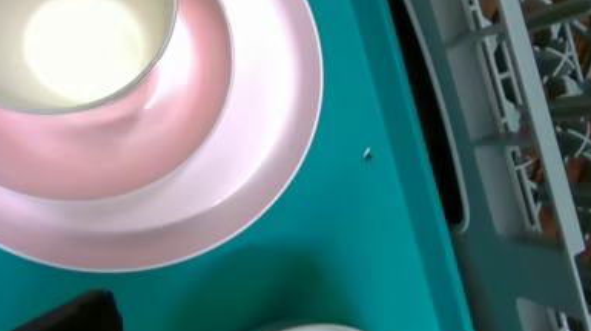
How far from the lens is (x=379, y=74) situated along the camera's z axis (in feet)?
0.936

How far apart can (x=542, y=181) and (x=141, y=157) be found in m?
0.189

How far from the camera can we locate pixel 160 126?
257 mm

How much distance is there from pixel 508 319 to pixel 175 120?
209 millimetres

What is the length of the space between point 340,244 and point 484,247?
0.266ft

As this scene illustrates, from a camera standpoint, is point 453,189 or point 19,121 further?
point 453,189

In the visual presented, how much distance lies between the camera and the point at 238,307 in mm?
276

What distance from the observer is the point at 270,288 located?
0.279 meters

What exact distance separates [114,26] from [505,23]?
0.181 metres

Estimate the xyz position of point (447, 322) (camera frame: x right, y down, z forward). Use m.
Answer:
(0.093, 0.096, 0.299)

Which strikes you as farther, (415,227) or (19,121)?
(415,227)

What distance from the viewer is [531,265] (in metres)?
0.235

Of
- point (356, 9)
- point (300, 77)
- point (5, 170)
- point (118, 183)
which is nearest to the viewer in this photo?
point (5, 170)

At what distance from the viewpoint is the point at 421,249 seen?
29.7 centimetres

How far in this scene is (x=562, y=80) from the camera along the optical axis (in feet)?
0.997

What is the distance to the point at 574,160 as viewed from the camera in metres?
0.314

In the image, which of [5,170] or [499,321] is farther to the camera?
[499,321]

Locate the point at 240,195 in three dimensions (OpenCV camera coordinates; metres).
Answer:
(-0.027, 0.015, 0.264)

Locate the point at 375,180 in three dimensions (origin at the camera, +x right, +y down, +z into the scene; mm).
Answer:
(48, 9, 291)

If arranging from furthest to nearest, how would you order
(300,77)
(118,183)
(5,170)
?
(300,77)
(118,183)
(5,170)

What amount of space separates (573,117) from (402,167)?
0.324ft

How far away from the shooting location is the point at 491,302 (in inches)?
11.02

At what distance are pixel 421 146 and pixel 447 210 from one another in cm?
4.3
